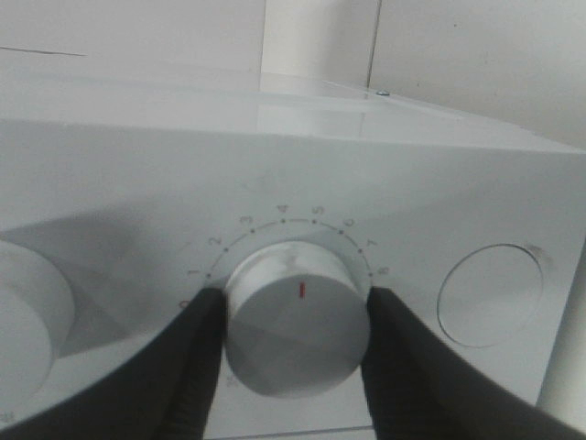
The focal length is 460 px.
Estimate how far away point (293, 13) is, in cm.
58.6
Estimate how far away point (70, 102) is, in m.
0.121
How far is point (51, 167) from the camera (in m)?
0.100
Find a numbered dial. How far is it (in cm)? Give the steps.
Location: (295, 325)
Endpoints: (296, 240), (298, 397)
Apparent size = sqrt((298 - 296)^2 + (397 - 240)^2) = 157 px
Actual size: about 3.9 cm
Distance from the camera = focal length * actual size / apparent size = 460 * 3.9 / 157 = 11.4 cm
